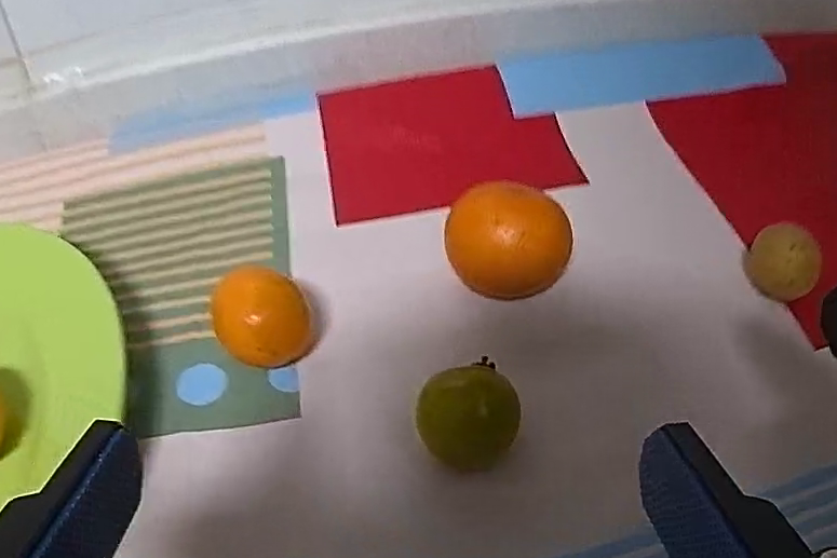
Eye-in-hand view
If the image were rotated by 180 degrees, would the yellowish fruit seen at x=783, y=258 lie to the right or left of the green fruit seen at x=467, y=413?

Left.

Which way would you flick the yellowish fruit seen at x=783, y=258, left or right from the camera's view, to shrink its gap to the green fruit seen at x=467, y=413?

Left.

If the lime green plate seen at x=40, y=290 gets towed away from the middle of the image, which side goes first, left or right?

Left.

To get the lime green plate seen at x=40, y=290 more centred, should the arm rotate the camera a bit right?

No.

